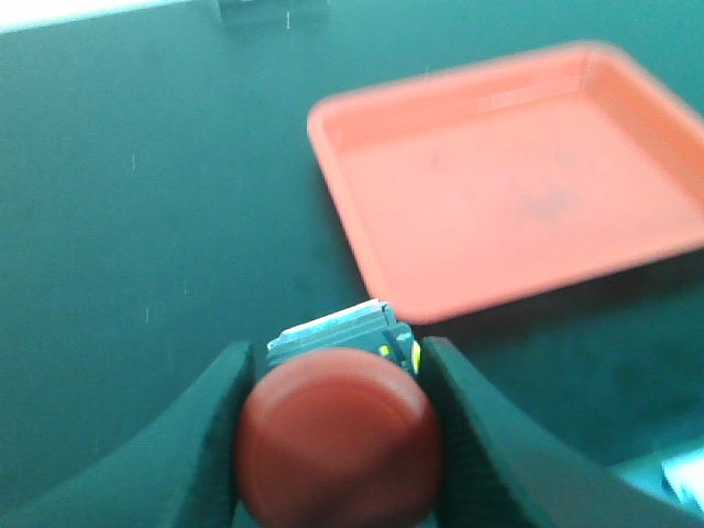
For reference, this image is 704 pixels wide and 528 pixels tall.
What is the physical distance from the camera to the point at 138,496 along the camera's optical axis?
0.06m

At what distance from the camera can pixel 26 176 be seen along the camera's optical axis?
0.55m

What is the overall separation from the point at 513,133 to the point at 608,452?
0.31 meters

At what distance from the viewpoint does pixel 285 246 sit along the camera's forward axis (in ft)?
1.51

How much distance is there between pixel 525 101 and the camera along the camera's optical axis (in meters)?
0.57

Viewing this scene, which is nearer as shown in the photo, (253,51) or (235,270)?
(235,270)

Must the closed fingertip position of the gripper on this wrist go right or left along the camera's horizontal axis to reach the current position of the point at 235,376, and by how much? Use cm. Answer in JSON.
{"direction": "left", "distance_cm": 2.0}

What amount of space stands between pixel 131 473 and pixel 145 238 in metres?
0.43

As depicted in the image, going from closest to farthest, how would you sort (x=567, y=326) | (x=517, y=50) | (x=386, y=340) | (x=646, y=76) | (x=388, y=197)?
(x=386, y=340), (x=567, y=326), (x=388, y=197), (x=646, y=76), (x=517, y=50)

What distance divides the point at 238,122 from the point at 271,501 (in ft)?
1.81

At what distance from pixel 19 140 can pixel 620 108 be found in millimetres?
624

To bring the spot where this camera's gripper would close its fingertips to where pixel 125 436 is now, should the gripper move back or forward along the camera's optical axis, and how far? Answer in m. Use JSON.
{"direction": "forward", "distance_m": 0.240}

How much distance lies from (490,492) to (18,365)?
0.42 m

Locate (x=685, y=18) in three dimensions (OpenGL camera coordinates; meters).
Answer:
(0.416, 0.268, -0.662)

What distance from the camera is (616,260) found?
0.39m

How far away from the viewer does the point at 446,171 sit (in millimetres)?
507

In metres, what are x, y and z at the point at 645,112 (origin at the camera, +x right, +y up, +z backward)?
(0.287, 0.120, -0.519)

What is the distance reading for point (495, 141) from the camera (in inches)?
20.82

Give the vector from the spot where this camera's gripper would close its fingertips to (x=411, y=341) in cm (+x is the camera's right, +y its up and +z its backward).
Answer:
(1.7, 0.5, -1.3)

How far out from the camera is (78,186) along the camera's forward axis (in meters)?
0.53

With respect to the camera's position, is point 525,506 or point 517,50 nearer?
point 525,506

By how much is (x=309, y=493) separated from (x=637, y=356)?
0.37 meters

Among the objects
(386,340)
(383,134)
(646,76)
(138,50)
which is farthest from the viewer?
(138,50)

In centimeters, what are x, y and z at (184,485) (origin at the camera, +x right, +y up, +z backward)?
(-1.9, -3.0, -6.6)

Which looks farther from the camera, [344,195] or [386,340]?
[344,195]

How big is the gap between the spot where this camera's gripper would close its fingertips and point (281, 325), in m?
0.29

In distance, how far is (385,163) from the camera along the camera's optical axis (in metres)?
0.52
